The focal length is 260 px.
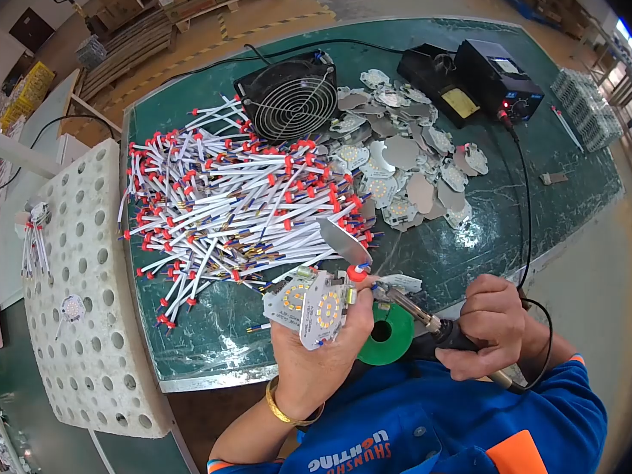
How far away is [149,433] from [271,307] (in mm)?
352

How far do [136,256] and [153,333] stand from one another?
0.424ft

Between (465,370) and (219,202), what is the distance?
31.2 cm

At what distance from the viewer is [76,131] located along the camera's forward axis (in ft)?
4.664

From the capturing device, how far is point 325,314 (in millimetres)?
152

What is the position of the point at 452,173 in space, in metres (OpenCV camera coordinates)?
(0.199, -0.090, 0.335)

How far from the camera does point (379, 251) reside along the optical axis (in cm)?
33.1

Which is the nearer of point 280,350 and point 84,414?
point 280,350

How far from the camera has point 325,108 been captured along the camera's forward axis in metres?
0.327

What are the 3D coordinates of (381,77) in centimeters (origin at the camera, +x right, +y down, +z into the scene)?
(12.2, -27.5, 38.7)

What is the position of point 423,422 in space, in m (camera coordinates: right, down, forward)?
(0.116, 0.185, 0.201)

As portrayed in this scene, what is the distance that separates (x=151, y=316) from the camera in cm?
32.6

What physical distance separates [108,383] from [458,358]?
0.480m

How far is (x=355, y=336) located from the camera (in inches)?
6.70

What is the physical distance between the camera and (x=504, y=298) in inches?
6.76

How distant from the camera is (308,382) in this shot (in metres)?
0.169

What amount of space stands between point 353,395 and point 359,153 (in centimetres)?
33.8

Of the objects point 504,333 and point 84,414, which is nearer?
point 504,333

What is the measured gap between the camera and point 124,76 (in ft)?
4.706

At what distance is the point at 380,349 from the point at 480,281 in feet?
0.379

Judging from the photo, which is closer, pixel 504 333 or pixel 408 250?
pixel 504 333
